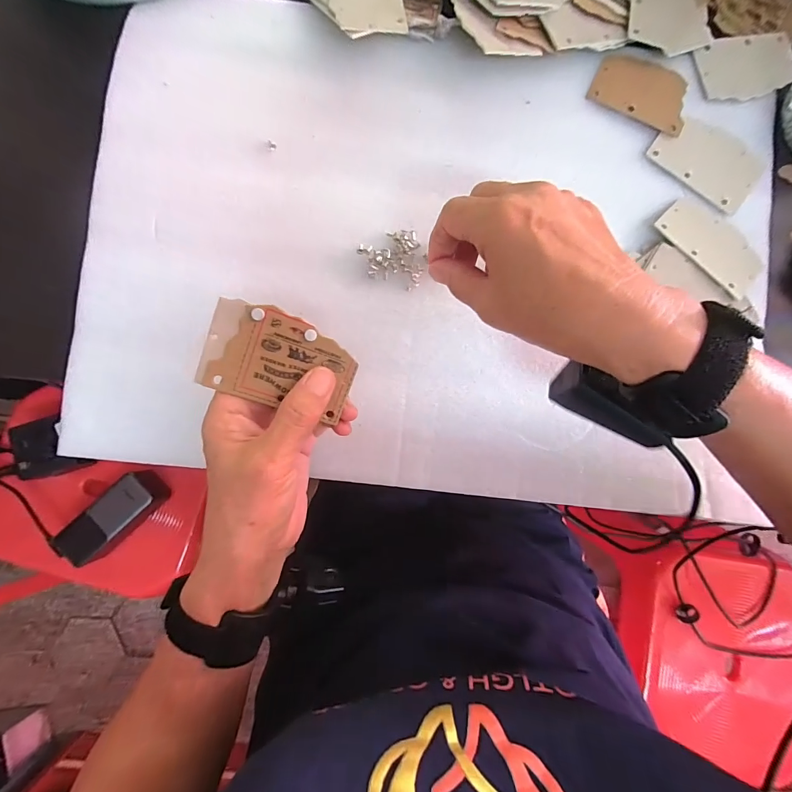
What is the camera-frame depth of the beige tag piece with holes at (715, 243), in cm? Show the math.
Edges: (668, 207), (754, 281)
True size parallel to the image plane ≈ 8.8 cm
Size in pixels = sqrt((754 - 668)^2 + (281 - 207)^2) = 113 px
Focal length ≈ 380 px
Depth = focal length * true size / size in pixels = 380 * 8.8 / 113 = 29.6 cm
